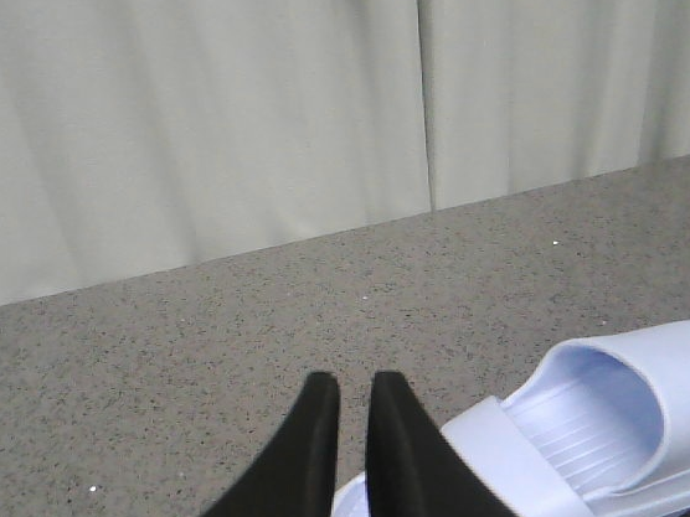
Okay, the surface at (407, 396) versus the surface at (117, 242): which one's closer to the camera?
The surface at (407, 396).

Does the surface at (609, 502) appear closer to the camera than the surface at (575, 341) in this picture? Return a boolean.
True

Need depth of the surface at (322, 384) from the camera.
0.105 meters.

